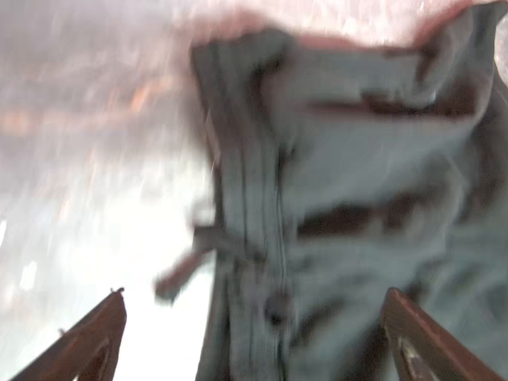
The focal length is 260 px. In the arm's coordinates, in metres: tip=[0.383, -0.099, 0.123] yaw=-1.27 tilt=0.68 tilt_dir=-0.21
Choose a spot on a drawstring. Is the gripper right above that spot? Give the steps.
Drawstring: at (212, 237)
Going straight down, the gripper lands at: (196, 245)
Gap right in the image: about 0.011 m
Gap up in the image: about 0.005 m
Image right, in the arm's axes = (cos(yaw), sin(yaw)) = (cos(-1.27), sin(-1.27)) = (0.296, -0.955)
Image up, in the arm's axes = (-sin(yaw), cos(yaw)) = (0.955, 0.296)
Move = gap right * image right + gap up * image up = 0.011 * (0.296, -0.955) + 0.005 * (0.955, 0.296) = (0.008, -0.009) m
Target = tip + move = (0.383, -0.099) + (0.008, -0.009) = (0.391, -0.108) m
Length of the move = sqrt(0.008^2 + (-0.009)^2) = 0.012 m
Lined up (within 0.02 m)? 0.012 < 0.02, so yes
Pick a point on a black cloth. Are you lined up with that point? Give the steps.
Black cloth: at (376, 152)
Going straight down, the gripper lands at: (196, 245)
Gap right in the image: about 0.146 m
Gap up in the image: about 0.069 m
Image right, in the arm's axes = (cos(yaw), sin(yaw)) = (cos(-1.27), sin(-1.27)) = (0.296, -0.955)
Image up, in the arm's axes = (-sin(yaw), cos(yaw)) = (0.955, 0.296)
Move = gap right * image right + gap up * image up = 0.146 * (0.296, -0.955) + 0.069 * (0.955, 0.296) = (0.109, -0.119) m
Target = tip + move = (0.383, -0.099) + (0.109, -0.119) = (0.492, -0.218) m
Length of the move = sqrt(0.109^2 + (-0.119)^2) = 0.161 m
Lined up (within 0.02 m)? 0.161 >= 0.02, so no
